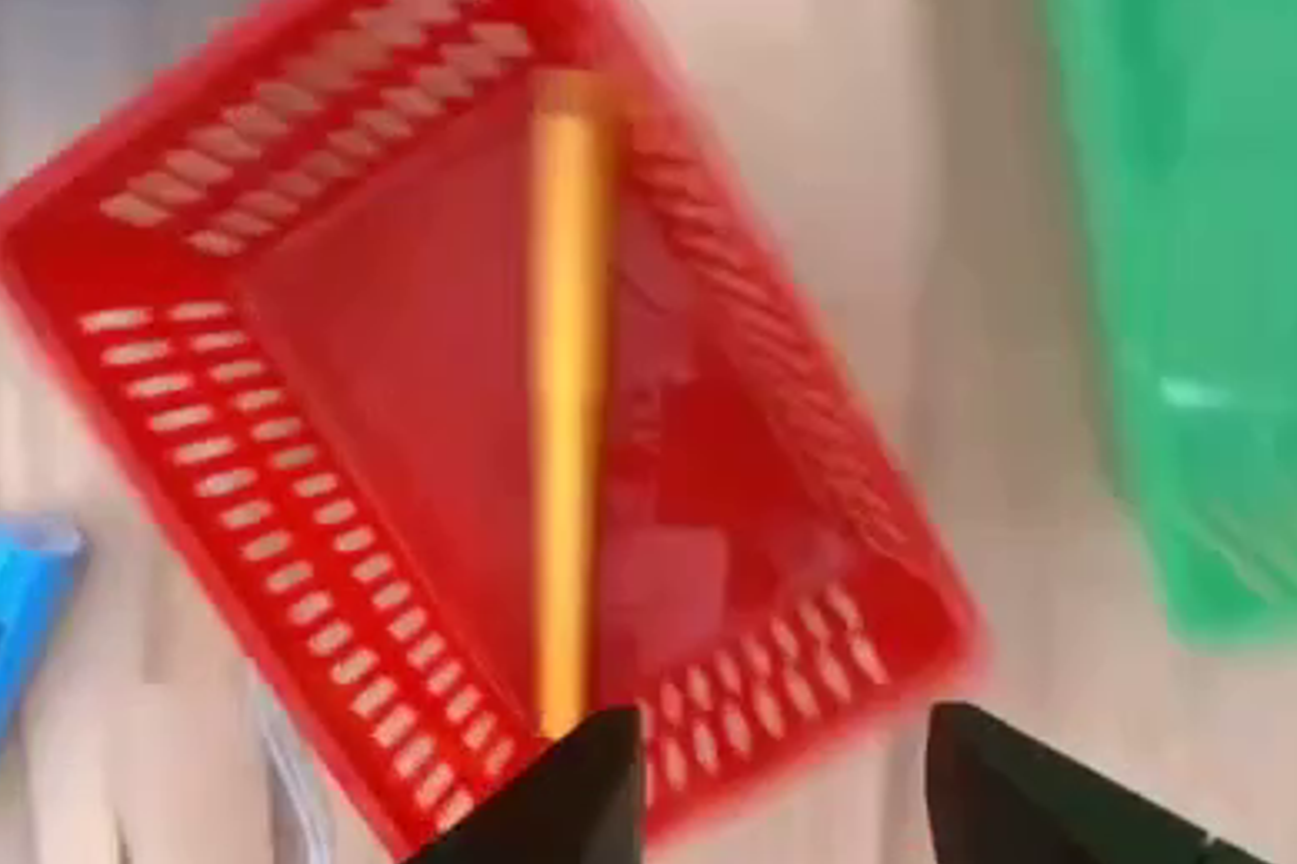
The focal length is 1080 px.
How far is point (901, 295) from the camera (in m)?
0.23
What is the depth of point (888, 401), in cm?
23.3
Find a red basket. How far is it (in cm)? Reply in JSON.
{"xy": [291, 335], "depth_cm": 23.3}
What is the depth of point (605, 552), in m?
0.24
